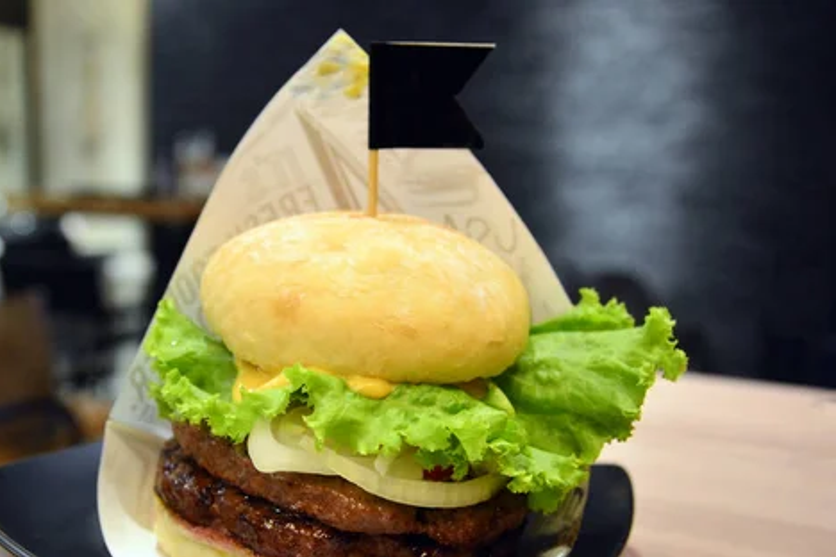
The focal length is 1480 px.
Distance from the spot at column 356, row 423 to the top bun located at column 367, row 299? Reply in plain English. Measured in 3D, the distance from the top bun located at column 367, row 299 to the spot at column 356, row 423 is 4.0 cm.
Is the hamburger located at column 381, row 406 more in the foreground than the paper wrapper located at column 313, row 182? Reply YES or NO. YES.
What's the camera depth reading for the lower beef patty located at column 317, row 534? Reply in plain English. The lower beef patty located at column 317, row 534 sits 45.4 cm from the camera.
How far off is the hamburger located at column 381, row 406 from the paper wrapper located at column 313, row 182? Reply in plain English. distance from the paper wrapper located at column 313, row 182 to the hamburger located at column 381, row 406 is roughly 13.5 cm
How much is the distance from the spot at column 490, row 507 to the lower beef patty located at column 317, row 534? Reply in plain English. The 3D distance between the spot at column 490, row 507 and the lower beef patty located at column 317, row 534 comes to 5.6 cm.
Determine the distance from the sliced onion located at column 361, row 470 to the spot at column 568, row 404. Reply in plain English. Measured in 3D, the distance from the sliced onion located at column 361, row 470 to the spot at column 568, row 404 is 7.5 cm.
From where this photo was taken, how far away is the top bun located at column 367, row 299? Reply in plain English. From where the picture was taken, the top bun located at column 367, row 299 is about 45.1 cm away.
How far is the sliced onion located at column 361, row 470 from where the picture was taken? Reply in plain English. Seen from the camera, the sliced onion located at column 361, row 470 lies at a depth of 44.3 cm.
